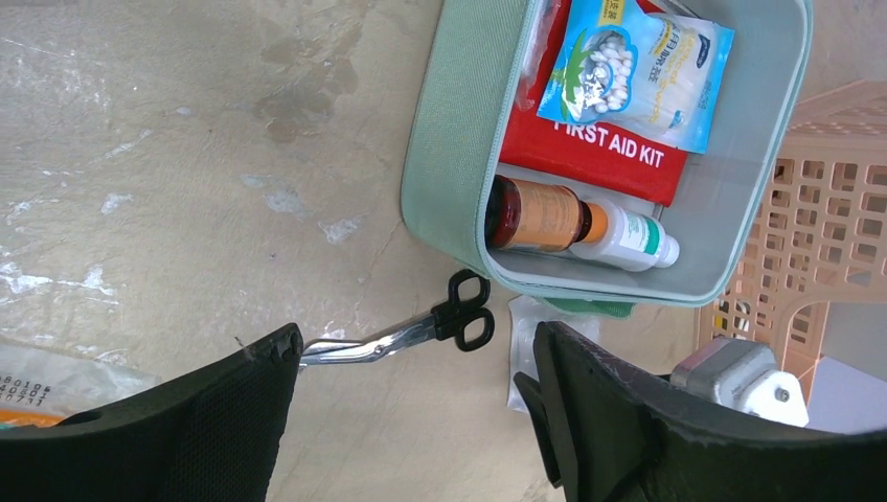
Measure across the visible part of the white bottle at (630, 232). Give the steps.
True size: about 4.0 cm
Opposite edges: (618, 267), (638, 214)
Size in pixels = sqrt((638 - 618)^2 + (267 - 214)^2) = 57 px
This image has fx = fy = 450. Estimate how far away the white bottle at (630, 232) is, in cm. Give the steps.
Depth = focal length * true size / size in pixels = 450 * 4.0 / 57 = 31.6 cm
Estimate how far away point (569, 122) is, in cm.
29.2
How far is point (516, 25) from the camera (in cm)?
20.0
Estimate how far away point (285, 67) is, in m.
0.223
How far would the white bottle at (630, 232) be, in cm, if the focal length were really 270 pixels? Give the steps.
Depth = focal length * true size / size in pixels = 270 * 4.0 / 57 = 18.9 cm
